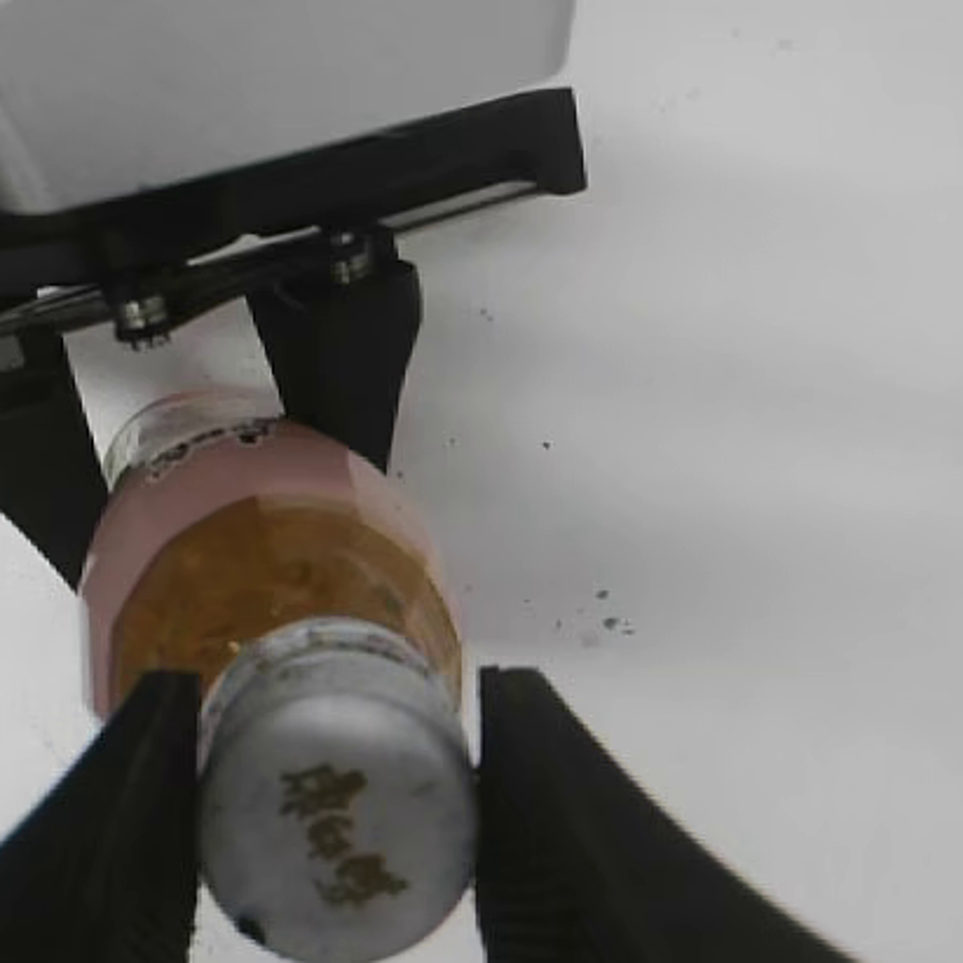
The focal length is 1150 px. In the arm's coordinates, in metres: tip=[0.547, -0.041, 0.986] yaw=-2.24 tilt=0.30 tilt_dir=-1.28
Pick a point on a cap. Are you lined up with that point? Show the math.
Cap: pixel (336, 821)
Where the gripper would land: (343, 759)
Error right in the picture ≈ -0.003 m
Error up in the picture ≈ -0.003 m
Picture right, in the arm's axes = (cos(yaw), sin(yaw)) = (cos(-2.24), sin(-2.24)) = (-0.620, -0.784)
Picture up, in the arm's axes = (-sin(yaw), cos(yaw)) = (0.784, -0.620)
Move = error right × picture right + error up × picture up = -0.003 × (-0.620, -0.784) + (-0.003) × (0.784, -0.620) = (0.000, 0.004) m
Target = tip + move = (0.547, -0.041) + (0.000, 0.004) = (0.547, -0.037) m
Length of the move = √(0.000² + 0.004²) = 0.004 m
Lined up (within 0.02 m)? 0.004 < 0.02, so yes
